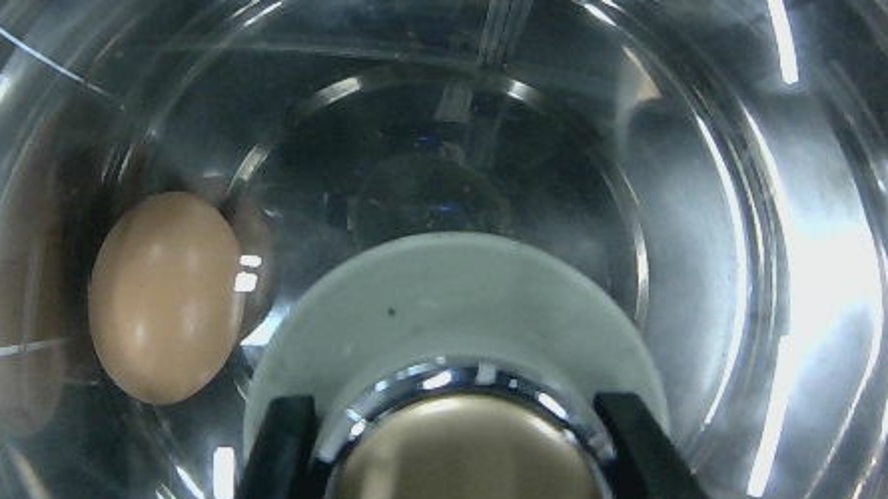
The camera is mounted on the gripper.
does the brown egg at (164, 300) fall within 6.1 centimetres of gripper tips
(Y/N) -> N
